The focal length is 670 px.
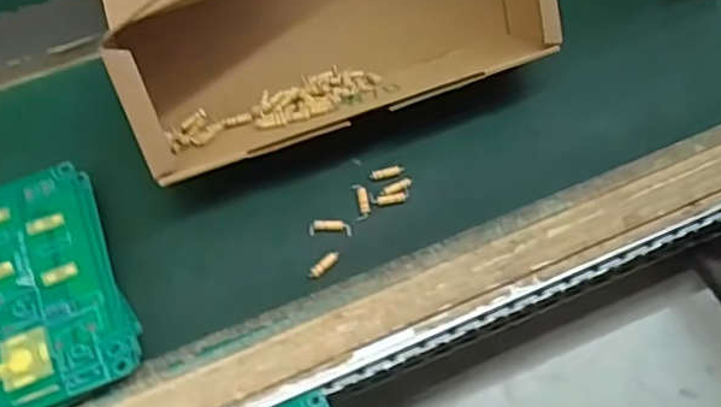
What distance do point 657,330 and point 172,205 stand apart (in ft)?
1.167

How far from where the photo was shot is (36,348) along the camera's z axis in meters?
0.355

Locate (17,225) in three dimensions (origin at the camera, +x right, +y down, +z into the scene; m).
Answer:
(-0.201, 0.013, 0.393)

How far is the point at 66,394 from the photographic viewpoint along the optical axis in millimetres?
344

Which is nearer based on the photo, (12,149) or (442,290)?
(442,290)

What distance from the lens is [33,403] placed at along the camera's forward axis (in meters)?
0.343

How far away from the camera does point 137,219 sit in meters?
0.416

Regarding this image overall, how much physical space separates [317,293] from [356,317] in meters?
0.027

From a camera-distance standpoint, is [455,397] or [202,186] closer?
[202,186]

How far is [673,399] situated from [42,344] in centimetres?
40.8

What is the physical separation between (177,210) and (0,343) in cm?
12.2

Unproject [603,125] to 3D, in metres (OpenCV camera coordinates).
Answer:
(0.165, -0.053, 0.454)

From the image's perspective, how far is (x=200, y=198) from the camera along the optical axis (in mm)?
423

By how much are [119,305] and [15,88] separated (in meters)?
0.205

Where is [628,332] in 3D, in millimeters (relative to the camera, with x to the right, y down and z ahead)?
(196, 94, 491)

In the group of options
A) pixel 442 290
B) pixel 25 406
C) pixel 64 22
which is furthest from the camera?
pixel 64 22

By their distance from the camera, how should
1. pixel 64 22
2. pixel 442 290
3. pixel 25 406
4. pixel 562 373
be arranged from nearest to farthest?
pixel 25 406 < pixel 442 290 < pixel 64 22 < pixel 562 373

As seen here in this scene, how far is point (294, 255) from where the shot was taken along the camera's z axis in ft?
1.322

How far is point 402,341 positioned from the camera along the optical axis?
382 mm

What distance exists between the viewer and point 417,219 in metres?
0.413

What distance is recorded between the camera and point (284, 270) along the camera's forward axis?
15.70 inches

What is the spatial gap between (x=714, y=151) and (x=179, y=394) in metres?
0.355
